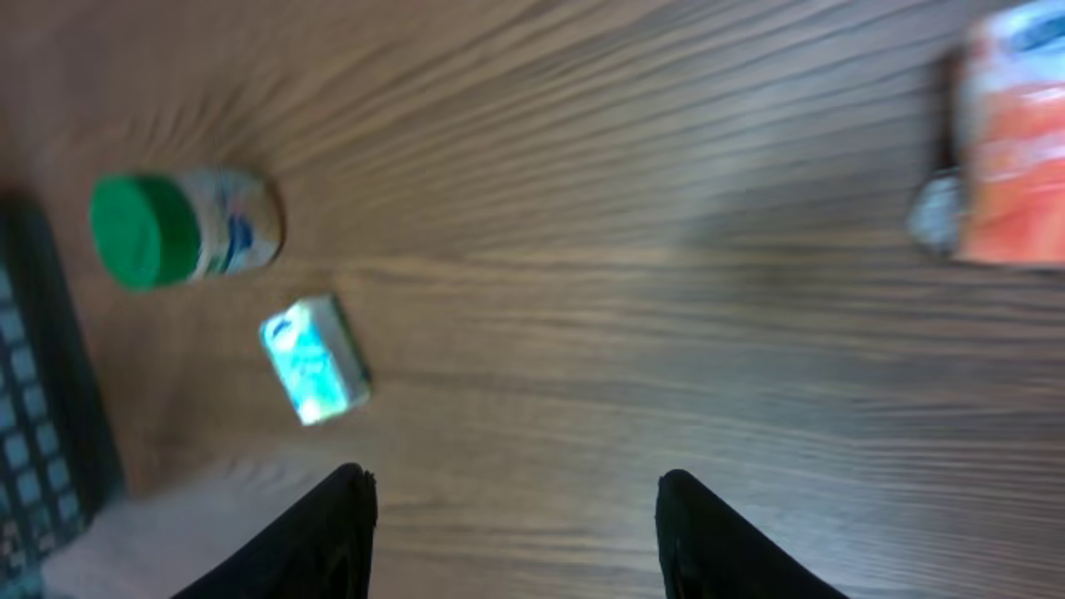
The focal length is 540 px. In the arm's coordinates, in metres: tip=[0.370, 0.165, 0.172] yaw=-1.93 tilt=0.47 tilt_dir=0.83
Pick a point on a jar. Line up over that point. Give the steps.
Jar: pixel (187, 227)
Where the gripper would land: (693, 283)
Gap right in the image ≈ -0.267 m
Gap up in the image ≈ 0.017 m
Image right, in the arm's axes = (cos(yaw), sin(yaw)) = (cos(-1.93), sin(-1.93)) = (-0.352, -0.936)
Image up, in the arm's axes = (-sin(yaw), cos(yaw)) = (0.936, -0.352)
Move = gap right × image right + gap up × image up = -0.267 × (-0.352, -0.936) + 0.017 × (0.936, -0.352) = (0.110, 0.244) m
Goal = tip + move = (0.370, 0.165) + (0.110, 0.244) = (0.480, 0.409) m
Length of the move = √(0.110² + 0.244²) = 0.268 m
Lined up to begin with (within 0.02 m)? 0.268 ≥ 0.02, so no
